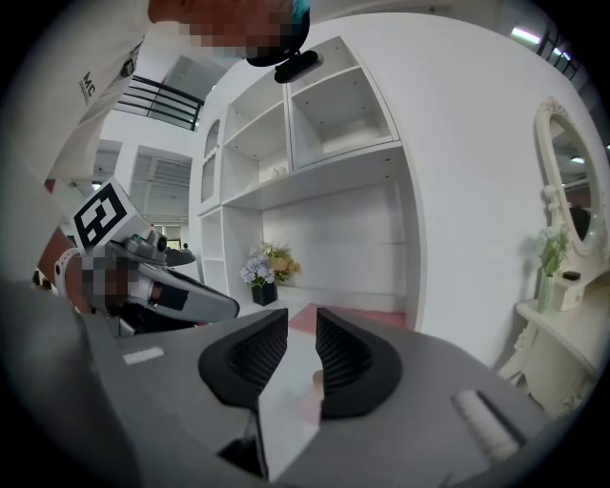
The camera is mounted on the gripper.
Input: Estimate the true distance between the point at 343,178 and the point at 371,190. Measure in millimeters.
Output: 148 millimetres.
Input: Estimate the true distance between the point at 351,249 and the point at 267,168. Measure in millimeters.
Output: 606 millimetres.
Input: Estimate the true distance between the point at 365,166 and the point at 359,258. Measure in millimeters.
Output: 343 millimetres.
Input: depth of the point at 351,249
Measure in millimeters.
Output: 568 millimetres.
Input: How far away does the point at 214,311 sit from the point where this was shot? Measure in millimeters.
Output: 115 millimetres.
